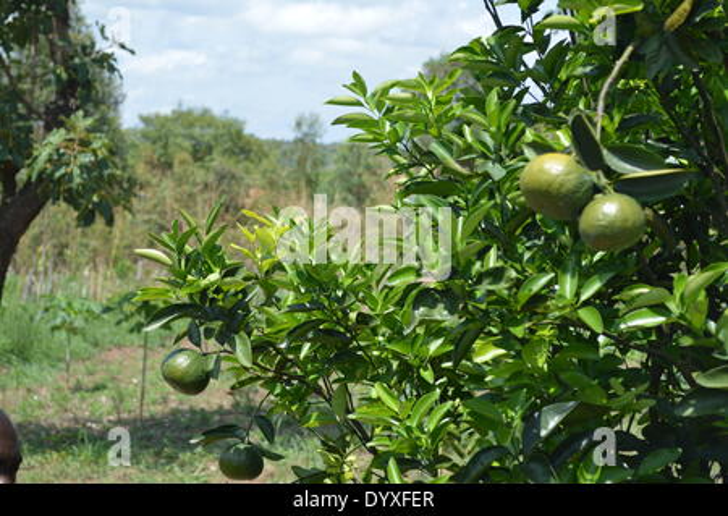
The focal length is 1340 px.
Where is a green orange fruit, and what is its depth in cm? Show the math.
Position in the image: (557, 186)
Endpoints: (523, 170), (589, 199)
Size in pixels = √((589 - 523)² + (199 - 170)²) = 72 px
Real size ≈ 6.7 cm
Distance from the camera = focal length · real size / size in pixels = 1340 · 6.7 / 72 = 124.7 cm
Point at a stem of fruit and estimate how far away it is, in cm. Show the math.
Position in the image: (612, 83)
Endpoints: (597, 138), (633, 42)
Size in pixels = √((633 - 597)² + (138 - 42)²) = 103 px
Real size ≈ 9.5 cm
Distance from the camera = focal length · real size / size in pixels = 1340 · 9.5 / 103 = 123.6 cm
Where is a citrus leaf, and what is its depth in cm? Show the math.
Position in the image: (654, 183)
Endpoints: (615, 190), (696, 175)
Size in pixels = √((696 - 615)² + (190 - 175)²) = 82 px
Real size ≈ 7.9 cm
Distance from the camera = focal length · real size / size in pixels = 1340 · 7.9 / 82 = 129.1 cm
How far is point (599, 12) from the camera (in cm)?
138.5
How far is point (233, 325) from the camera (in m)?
1.60
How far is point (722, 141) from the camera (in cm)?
151.2
